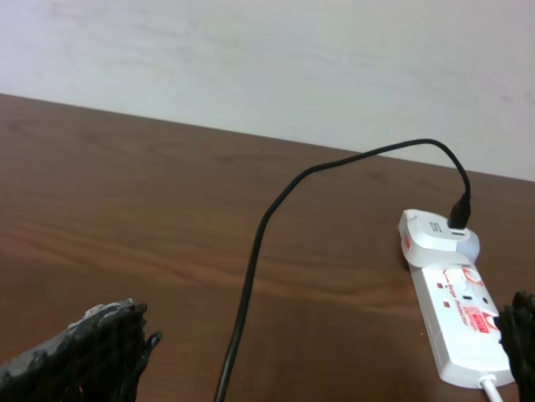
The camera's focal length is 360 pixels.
What advance is still needed to bring the fingertips level with the socket at x=458, y=307? I need it in cm.
The approach-axis offset between the TCP and the socket at x=458, y=307 is 16.8 cm.
Is the socket at x=458, y=307 leftwards compared to the claw?
no
